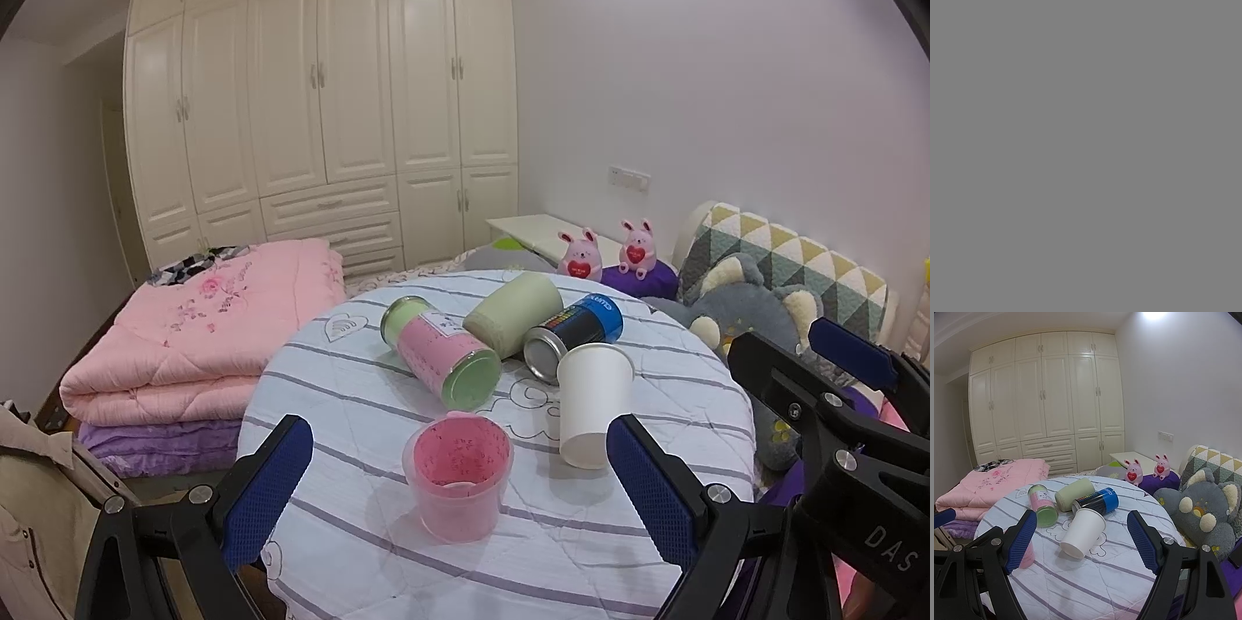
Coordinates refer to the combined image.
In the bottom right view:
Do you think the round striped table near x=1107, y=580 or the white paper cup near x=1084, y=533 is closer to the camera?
the round striped table
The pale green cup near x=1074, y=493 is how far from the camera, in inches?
Maybe 15.3 inches.
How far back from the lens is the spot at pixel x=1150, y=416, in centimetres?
I'd say 150.4 centimetres.
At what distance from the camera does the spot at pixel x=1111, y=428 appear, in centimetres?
About 216.1 centimetres from the camera.
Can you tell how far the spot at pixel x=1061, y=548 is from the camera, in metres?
I'd say 0.244 metres.
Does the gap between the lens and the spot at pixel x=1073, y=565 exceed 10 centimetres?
Yes
